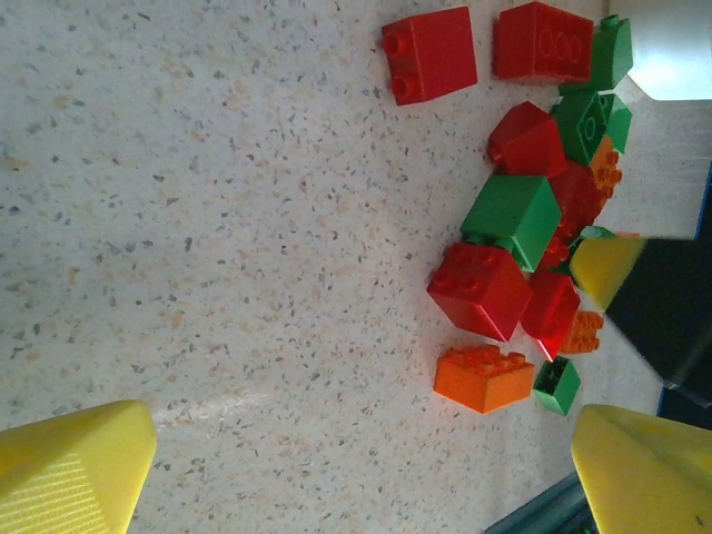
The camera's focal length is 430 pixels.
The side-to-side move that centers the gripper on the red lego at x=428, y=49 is 25 mm right.
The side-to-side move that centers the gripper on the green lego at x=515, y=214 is 74 mm right.
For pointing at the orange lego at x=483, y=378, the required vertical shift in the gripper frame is down.
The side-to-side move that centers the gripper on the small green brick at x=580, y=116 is 124 mm right.
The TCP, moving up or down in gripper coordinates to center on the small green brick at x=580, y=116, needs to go 37 mm up.
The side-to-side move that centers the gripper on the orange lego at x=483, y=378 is 60 mm right.
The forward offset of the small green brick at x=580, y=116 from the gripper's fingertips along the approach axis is 195 mm.
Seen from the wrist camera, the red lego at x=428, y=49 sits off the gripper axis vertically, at 72 mm up.
